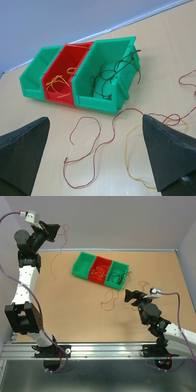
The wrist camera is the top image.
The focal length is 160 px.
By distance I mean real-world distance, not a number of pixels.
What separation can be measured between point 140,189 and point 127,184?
24mm

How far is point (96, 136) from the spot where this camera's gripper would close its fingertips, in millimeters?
221

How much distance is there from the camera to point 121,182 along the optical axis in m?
0.282

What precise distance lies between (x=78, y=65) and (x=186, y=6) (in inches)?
14.73

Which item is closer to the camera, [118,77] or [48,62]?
[118,77]

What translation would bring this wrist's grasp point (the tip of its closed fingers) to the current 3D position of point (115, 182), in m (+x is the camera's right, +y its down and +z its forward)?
(0.034, 0.131, 0.138)

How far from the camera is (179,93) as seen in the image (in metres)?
0.328

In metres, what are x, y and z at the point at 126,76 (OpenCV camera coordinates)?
(0.063, -0.048, 0.356)

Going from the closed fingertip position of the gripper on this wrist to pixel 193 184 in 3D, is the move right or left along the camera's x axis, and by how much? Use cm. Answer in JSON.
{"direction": "right", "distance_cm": 4.3}

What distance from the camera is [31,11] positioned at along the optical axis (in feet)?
1.918

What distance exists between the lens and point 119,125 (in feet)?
1.151

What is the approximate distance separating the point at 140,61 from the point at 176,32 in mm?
128

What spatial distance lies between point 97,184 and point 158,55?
1.094 feet

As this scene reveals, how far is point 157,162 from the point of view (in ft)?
0.360

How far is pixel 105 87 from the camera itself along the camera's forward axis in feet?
1.408

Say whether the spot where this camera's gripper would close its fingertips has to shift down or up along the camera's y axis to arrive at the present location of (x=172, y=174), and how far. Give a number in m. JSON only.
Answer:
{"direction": "down", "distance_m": 0.022}

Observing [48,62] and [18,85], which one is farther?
[18,85]

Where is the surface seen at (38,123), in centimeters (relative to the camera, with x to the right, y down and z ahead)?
(-4.6, 2.0, 12.6)

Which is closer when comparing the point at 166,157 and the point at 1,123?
the point at 166,157

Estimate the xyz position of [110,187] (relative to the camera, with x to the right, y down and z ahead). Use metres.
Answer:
(0.022, 0.161, 0.286)

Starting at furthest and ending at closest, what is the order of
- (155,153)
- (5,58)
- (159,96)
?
(5,58), (159,96), (155,153)

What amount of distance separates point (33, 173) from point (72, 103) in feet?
0.972

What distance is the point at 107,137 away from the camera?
0.346 meters

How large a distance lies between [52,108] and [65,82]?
0.292 feet

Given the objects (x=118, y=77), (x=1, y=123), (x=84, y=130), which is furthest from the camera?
(x=1, y=123)

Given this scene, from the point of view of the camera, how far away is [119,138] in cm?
33.1

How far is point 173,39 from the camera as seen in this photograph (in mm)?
425
